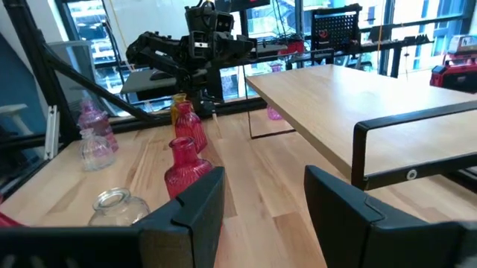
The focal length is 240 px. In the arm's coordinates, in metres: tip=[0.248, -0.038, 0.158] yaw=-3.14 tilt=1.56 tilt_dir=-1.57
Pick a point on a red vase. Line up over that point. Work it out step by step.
Red vase: pixel (189, 129)
Where the gripper would land: below the image
Gap right in the image: about -0.139 m
Gap up in the image: about 0.391 m
Image right, in the arm's axes = (cos(yaw), sin(yaw)) = (cos(-3.14), sin(-3.14)) = (-1.000, -0.002)
Image up, in the arm's axes = (-sin(yaw), cos(yaw)) = (0.002, -1.000)
Move = gap right * image right + gap up * image up = -0.139 * (-1.000, -0.002) + 0.391 * (0.002, -1.000) = (0.140, -0.391) m
Goal = tip + move = (0.248, -0.038) + (0.140, -0.391) = (0.388, -0.429) m
Distance to move = sqrt(0.140^2 + (-0.391)^2) = 0.415 m
Lined up before moving (within 0.02 m)? 0.415 >= 0.02, so no
